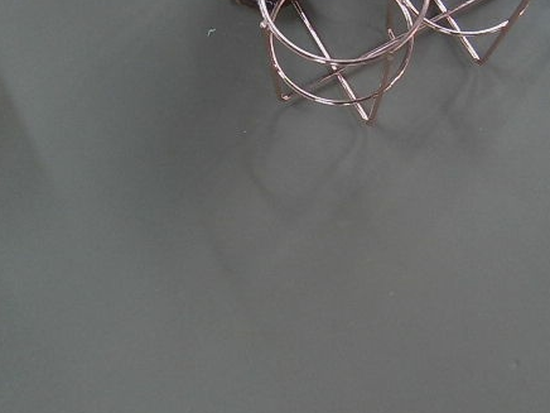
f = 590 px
So how far is point [110, 143] from point [59, 339]? (Unit: centimeters) Digits only.
13.2
Depth reading at point [59, 339]? (Unit: centimeters) Digits only.
39.1
If you stretched a string from point [322, 157] straight to point [299, 121], how long would it be? (Unit: centimeters) Digits only.
3.0
